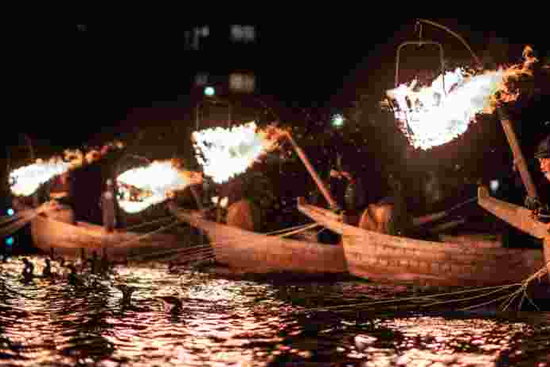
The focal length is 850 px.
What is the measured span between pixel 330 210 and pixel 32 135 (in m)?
33.6

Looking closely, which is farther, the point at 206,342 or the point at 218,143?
the point at 218,143

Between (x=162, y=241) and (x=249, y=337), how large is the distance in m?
12.5

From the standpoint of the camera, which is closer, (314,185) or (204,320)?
(204,320)

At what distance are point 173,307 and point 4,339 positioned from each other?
9.01ft

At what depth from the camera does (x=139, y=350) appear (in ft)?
34.9

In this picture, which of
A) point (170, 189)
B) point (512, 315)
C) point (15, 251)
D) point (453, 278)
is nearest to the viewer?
point (512, 315)

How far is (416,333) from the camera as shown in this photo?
447 inches

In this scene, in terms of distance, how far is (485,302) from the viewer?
536 inches

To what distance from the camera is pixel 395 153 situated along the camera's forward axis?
2683 cm

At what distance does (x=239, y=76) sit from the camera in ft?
202

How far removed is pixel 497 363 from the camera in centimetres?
941

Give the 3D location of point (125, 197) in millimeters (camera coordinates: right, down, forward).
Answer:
(-4519, 406, 25802)

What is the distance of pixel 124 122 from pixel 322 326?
1406 inches

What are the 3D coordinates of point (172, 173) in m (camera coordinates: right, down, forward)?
(-2.98, -0.28, 24.71)

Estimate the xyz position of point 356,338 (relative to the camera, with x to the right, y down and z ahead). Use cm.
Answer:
(106, 202, 1108)

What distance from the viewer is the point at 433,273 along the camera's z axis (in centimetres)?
1530

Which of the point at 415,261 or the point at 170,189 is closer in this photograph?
the point at 415,261

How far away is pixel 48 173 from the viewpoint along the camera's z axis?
30932mm

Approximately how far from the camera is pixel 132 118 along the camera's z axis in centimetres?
4774

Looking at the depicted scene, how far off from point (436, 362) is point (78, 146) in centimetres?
3909

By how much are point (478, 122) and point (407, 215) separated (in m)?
6.41

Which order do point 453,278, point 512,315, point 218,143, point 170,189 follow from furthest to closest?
point 170,189 → point 218,143 → point 453,278 → point 512,315
